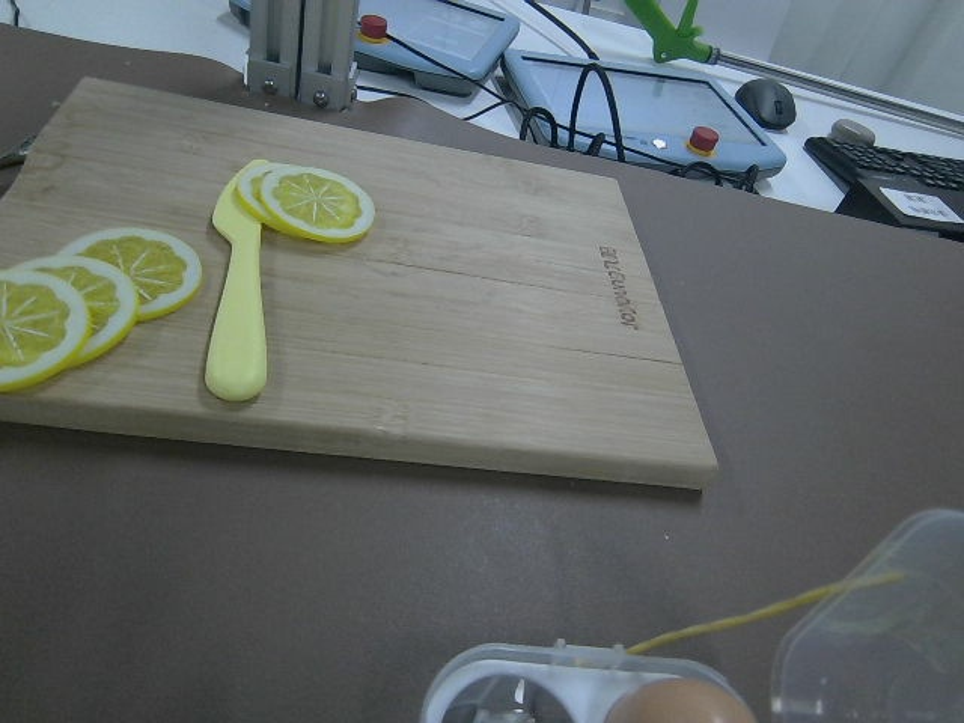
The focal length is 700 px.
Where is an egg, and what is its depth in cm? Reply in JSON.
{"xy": [674, 699], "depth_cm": 18.4}
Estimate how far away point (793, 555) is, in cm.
29.9
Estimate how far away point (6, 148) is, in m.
0.36
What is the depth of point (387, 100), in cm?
49.2
